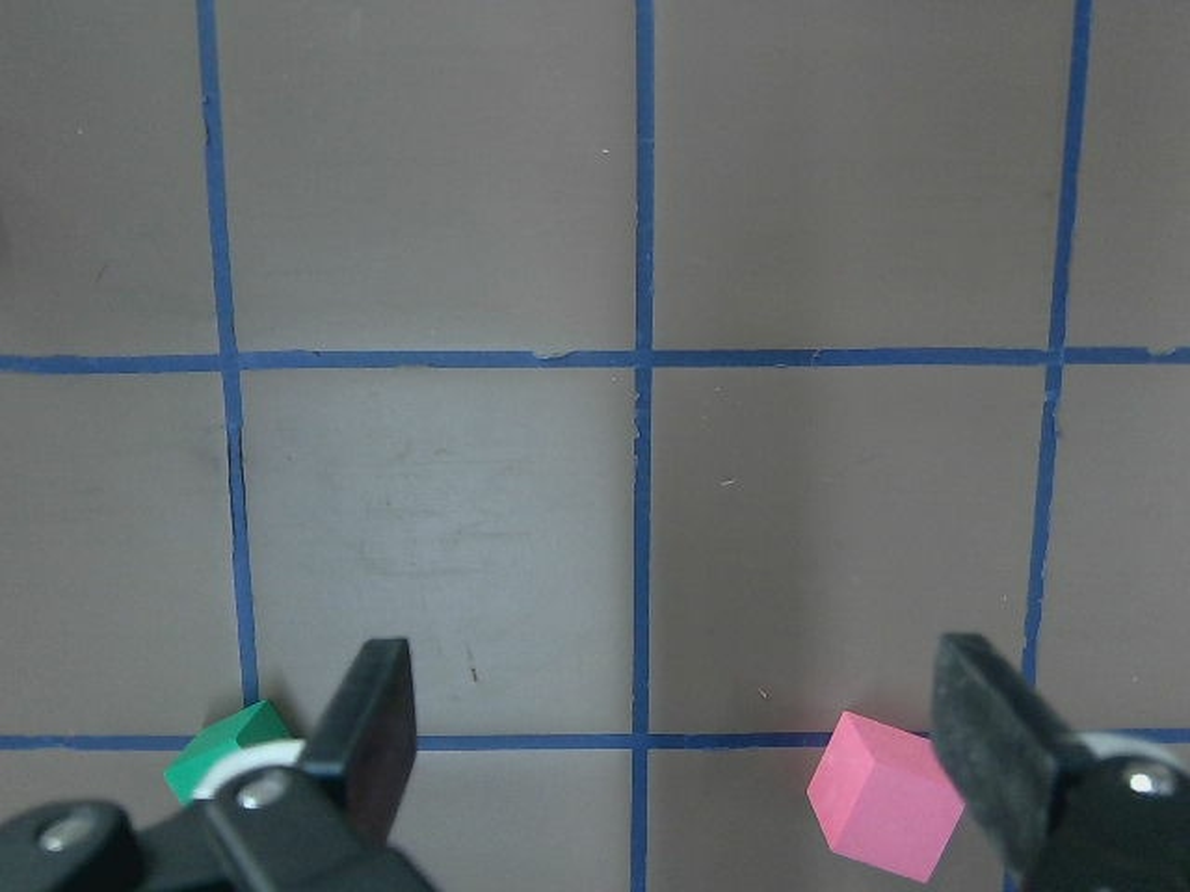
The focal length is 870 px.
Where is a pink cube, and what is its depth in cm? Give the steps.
Position in the image: (885, 803)
Edge pixels: (818, 769), (955, 828)
Size in pixels = sqrt((955 - 818)**2 + (828 - 769)**2) = 149 px
Physical size ~ 8.0 cm
Depth = focal length * physical size / size in pixels = 870 * 8.0 / 149 = 46.7 cm
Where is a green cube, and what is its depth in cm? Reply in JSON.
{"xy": [253, 725], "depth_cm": 50.5}
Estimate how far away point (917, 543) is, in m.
0.518
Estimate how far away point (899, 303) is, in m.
0.496
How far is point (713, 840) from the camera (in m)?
0.548
